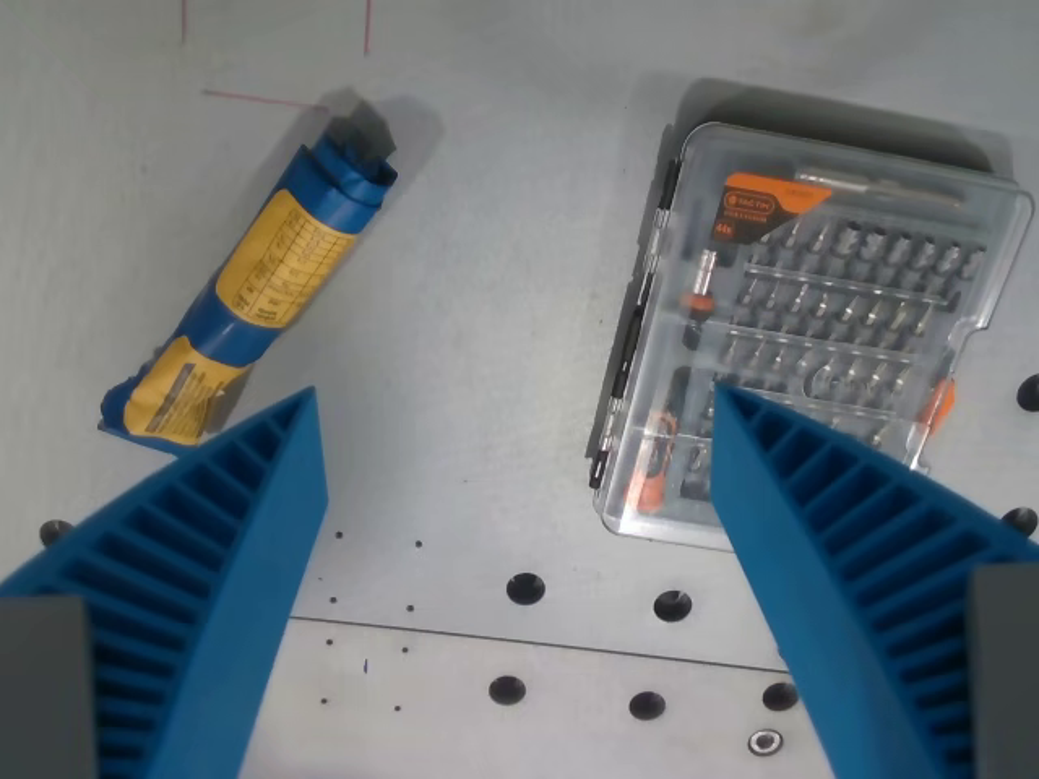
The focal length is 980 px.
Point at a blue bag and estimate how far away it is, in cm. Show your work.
Location: (262, 294)
Endpoints: (139, 443), (387, 127)
Size in pixels = √((387 − 139)² + (443 − 127)²) = 402 px
Actual size ≈ 16.1 cm
Depth = focal length × actual size / size in pixels = 980 × 16.1 / 402 = 39.2 cm
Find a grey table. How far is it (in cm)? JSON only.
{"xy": [487, 242], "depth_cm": 39.0}
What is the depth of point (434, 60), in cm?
36.0
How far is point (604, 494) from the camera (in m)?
0.431
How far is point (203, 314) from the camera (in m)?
0.373
